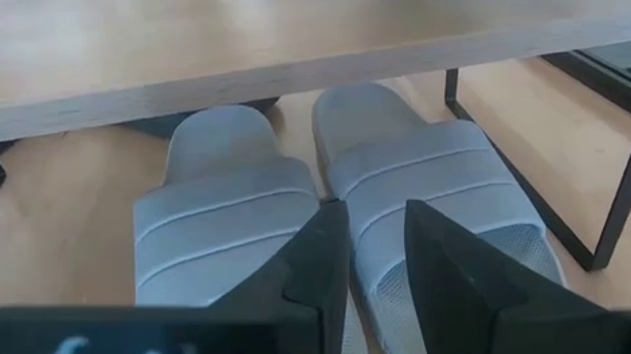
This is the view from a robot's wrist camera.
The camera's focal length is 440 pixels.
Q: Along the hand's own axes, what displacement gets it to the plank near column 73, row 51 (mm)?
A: left 107 mm, up 36 mm, forward 68 mm
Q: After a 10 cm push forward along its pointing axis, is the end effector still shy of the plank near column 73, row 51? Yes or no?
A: no
